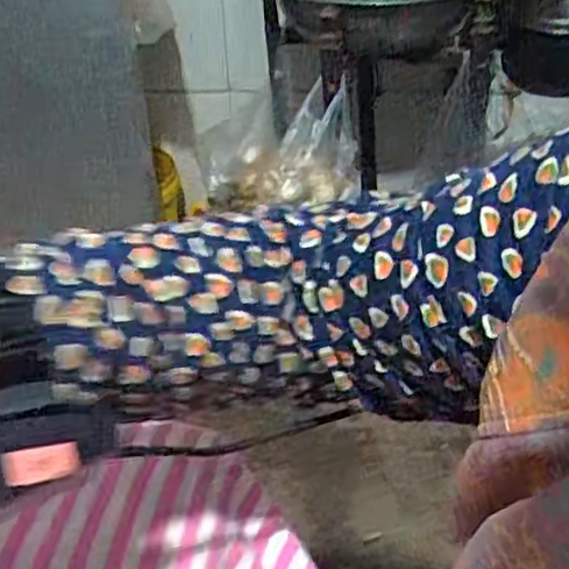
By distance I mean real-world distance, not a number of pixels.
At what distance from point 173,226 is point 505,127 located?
1211 mm

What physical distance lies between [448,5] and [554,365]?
3.279 ft

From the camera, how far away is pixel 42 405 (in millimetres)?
303

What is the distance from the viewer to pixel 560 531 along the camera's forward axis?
244mm

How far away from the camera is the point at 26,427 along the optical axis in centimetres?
29.8

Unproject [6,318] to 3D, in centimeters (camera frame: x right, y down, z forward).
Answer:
(-10.3, 1.2, 29.0)

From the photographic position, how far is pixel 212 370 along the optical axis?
353 millimetres

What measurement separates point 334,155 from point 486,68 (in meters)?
0.346

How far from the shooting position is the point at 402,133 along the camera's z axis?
4.366ft

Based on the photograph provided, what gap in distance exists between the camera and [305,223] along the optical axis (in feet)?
1.225

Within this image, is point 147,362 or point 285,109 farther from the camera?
point 285,109

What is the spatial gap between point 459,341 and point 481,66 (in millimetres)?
1081

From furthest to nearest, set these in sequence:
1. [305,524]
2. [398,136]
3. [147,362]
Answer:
[398,136] → [305,524] → [147,362]

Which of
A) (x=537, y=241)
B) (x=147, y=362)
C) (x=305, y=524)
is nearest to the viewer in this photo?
(x=537, y=241)

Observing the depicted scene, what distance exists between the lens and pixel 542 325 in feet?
0.840

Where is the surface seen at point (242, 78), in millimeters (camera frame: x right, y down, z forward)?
(-93, -459, 1725)

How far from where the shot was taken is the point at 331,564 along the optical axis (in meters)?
1.108

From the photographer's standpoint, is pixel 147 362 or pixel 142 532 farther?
pixel 142 532

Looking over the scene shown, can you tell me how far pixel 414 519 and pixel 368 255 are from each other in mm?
907

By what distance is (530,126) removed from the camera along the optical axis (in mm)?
1473

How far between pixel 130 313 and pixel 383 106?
3.276 ft

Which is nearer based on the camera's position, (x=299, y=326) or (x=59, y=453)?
(x=59, y=453)

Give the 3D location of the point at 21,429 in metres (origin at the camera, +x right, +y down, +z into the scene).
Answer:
(-0.099, 0.055, 0.297)
